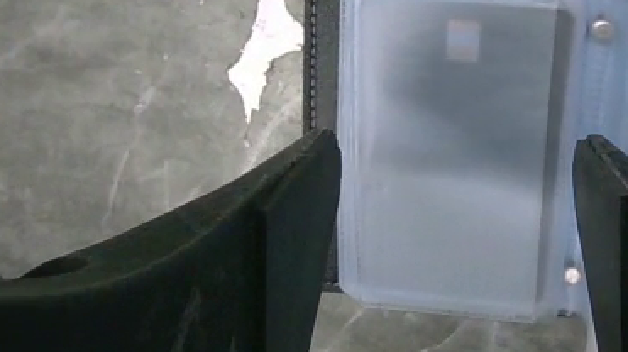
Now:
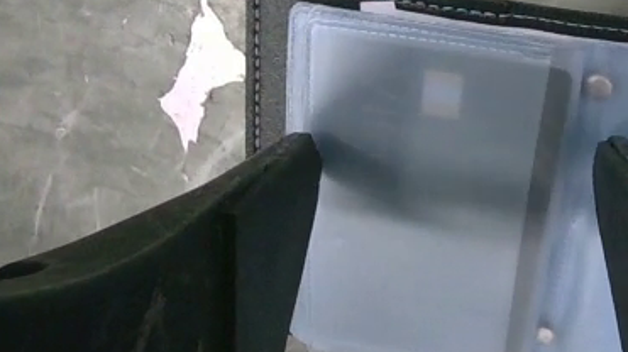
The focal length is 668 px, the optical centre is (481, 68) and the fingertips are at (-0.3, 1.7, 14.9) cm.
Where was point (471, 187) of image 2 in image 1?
[493, 126]
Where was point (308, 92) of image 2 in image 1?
[354, 52]
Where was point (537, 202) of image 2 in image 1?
[553, 139]
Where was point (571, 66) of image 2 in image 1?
[574, 8]
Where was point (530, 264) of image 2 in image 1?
[550, 204]
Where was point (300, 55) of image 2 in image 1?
[349, 19]
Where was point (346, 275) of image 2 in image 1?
[388, 223]
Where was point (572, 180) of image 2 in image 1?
[583, 117]
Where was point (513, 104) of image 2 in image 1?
[527, 46]
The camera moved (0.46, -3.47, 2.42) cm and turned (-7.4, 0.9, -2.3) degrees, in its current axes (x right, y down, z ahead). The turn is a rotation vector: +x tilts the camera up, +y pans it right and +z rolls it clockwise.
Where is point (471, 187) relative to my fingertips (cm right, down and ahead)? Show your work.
Same point in image 1: (493, 126)
Lens distortion: small
With the camera's turn undone = (493, 126) rotated by (7.4, -0.9, 2.3) degrees = (482, 40)
Shift in y = 40 - 187 = -147 px
Pixels from centre = 40 - 68 = -28 px
Depth = (focal length × move down - pixels from centre × move ahead) / shift = (668 × (-3.47) - (-28) × 2.42) / (-147) = (-2317.96 - (-67.76)) / (-147) = -2250.2 / (-147) = 15.3 cm
Right of the camera = (x - centre x) × depth / focal length = (471 - 481) × 15.3 / 668 = -0.2 cm
Down from the camera = (y - centre y) × depth / focal length = (187 - 68) × 15.3 / 668 = 2.7 cm
Offset = (right, down, depth) - fingertips = (-0.2, 2.7, 15.3) - (-0.3, 1.7, 14.9) = (0.1, 1.0, 0.4) cm
Is that point where the fingertips would close? yes
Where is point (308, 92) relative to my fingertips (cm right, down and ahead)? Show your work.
Same point in image 1: (354, 52)
Lens distortion: small
With the camera's turn undone = (354, 52) rotated by (7.4, -0.9, 2.3) degrees = (344, -41)
Shift in y = -41 - 92 = -133 px
Pixels from centre = -41 - 68 = -109 px
Depth = (focal length × move down - pixels from centre × move ahead) / shift = (668 × (-3.47) - (-109) × 2.42) / (-133) = (-2317.96 - (-263.78)) / (-133) = -2054.18 / (-133) = 15.4 cm
Right of the camera = (x - centre x) × depth / focal length = (308 - 481) × 15.4 / 668 = -4.0 cm
Down from the camera = (y - centre y) × depth / focal length = (92 - 68) × 15.4 / 668 = 0.6 cm
Offset = (right, down, depth) - fingertips = (-4.0, 0.6, 15.4) - (-0.3, 1.7, 14.9) = (-3.7, -1.1, 0.5) cm
Is that point where the fingertips would close? maybe
